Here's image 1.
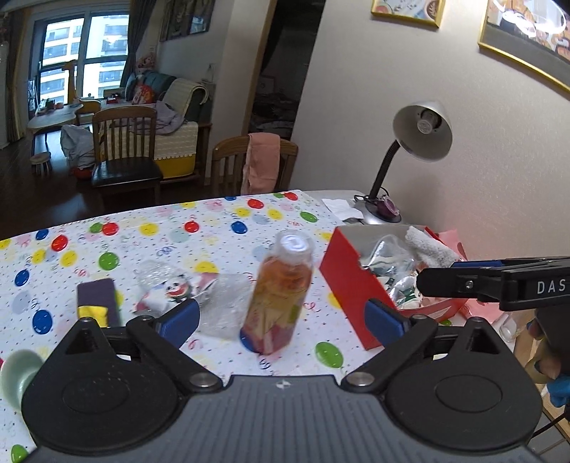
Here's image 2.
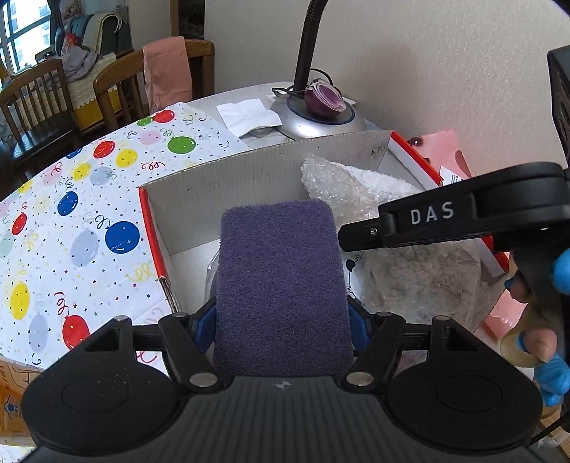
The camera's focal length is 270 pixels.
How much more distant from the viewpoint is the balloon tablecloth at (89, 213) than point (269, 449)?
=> Something like 254 mm.
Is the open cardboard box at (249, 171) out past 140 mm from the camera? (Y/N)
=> Y.
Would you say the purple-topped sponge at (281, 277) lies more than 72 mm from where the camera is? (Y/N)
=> Y.
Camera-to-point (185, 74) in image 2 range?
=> Approximately 761 mm.
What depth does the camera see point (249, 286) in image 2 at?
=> About 131 mm.
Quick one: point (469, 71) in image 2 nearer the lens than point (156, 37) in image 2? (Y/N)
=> Y.
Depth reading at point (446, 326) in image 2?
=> The camera is 81 mm from point (446, 326) in image 2.
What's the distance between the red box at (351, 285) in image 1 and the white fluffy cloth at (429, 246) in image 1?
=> approx 204 mm
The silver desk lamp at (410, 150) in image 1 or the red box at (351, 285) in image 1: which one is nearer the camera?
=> Closer: the red box
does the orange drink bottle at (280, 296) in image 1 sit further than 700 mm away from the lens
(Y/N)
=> N.
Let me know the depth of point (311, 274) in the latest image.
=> Looks like 134 mm.
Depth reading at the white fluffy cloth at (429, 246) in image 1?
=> Around 496 mm.
